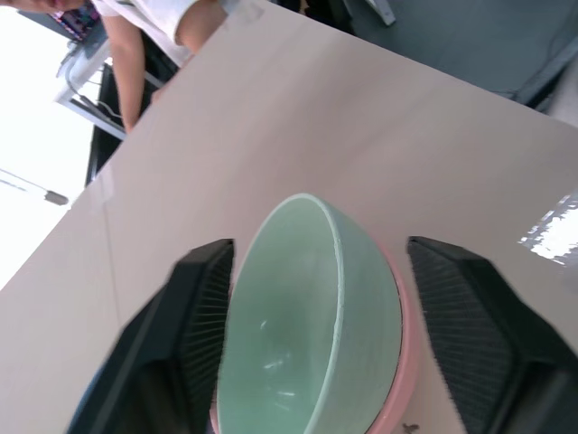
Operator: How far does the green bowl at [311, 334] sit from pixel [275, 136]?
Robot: About 206 millimeters
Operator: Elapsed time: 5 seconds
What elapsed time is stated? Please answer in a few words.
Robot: 5 seconds
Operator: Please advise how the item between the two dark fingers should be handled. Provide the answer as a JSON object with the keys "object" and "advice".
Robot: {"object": "pale green bowl", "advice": "Grip it gently and evenly, and move it slowly so that the pink item against it is not knocked."}
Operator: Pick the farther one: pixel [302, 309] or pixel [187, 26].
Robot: Pixel [187, 26]
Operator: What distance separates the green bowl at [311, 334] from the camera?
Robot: About 226 millimeters
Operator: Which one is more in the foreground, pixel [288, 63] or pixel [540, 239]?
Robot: Pixel [540, 239]
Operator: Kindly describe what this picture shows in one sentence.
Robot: A pale green bowl with a pink one against it sits between two dark gripper fingers over a light-coloured, glossy table, with part of a person visible in the background.
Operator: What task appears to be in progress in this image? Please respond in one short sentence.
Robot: The gripper appears to be stacking or unstacking a pale green bowl and a pink one.
